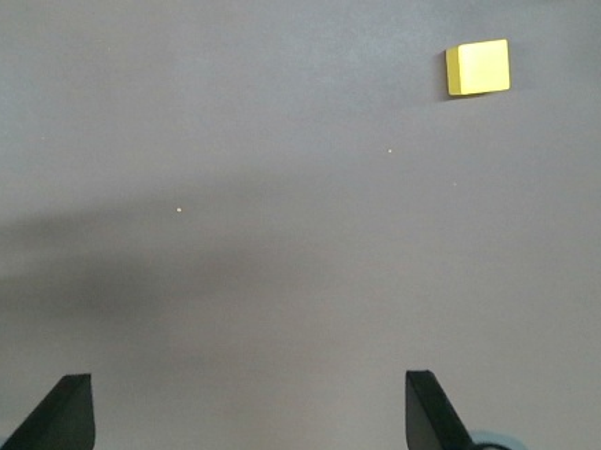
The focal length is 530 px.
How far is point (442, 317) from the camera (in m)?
0.62
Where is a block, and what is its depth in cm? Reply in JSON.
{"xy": [478, 69], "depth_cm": 53.0}
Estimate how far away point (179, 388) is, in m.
0.64
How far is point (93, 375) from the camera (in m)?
0.64
